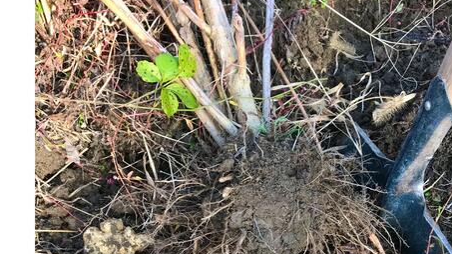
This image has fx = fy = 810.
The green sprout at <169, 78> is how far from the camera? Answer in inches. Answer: About 38.4 inches.
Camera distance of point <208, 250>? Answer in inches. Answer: About 39.3 inches.
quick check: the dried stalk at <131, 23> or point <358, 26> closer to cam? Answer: The dried stalk at <131, 23>.
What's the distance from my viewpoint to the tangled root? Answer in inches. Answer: About 37.9 inches.
